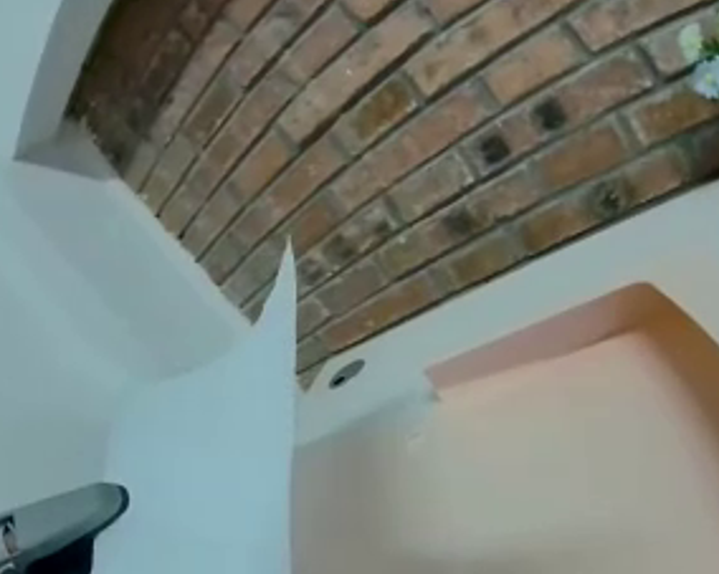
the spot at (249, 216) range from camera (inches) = 24.6
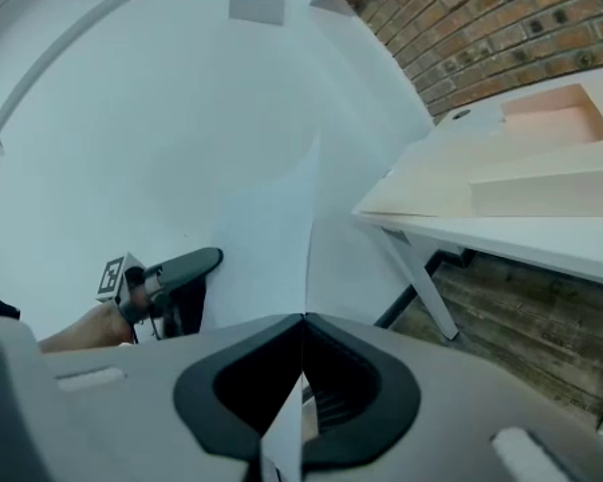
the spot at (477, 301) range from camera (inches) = 29.1
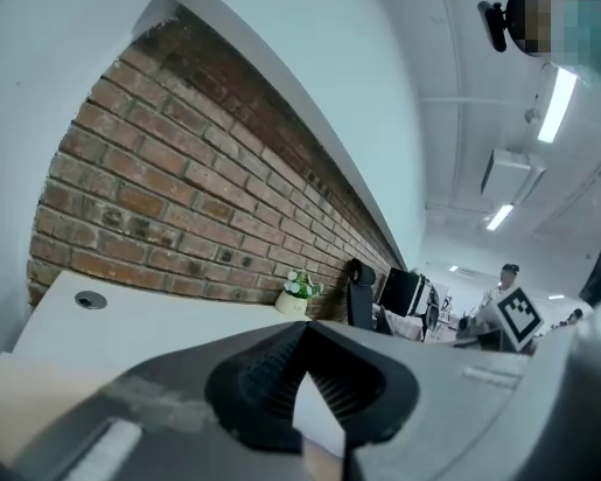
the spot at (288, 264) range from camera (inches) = 28.5
